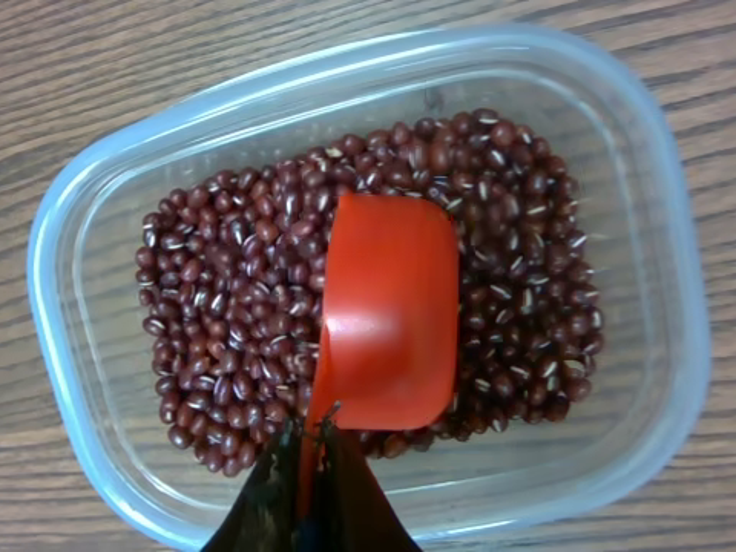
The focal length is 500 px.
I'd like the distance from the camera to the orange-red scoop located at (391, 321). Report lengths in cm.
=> Its depth is about 10.8 centimeters.
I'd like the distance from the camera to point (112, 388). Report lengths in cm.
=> Its depth is about 20.5 centimeters.
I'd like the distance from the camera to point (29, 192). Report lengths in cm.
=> Its depth is about 19.7 centimeters.
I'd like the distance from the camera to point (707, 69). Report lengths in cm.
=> Its depth is about 17.3 centimeters.
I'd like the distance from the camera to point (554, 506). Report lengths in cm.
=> Its depth is about 18.5 centimeters.
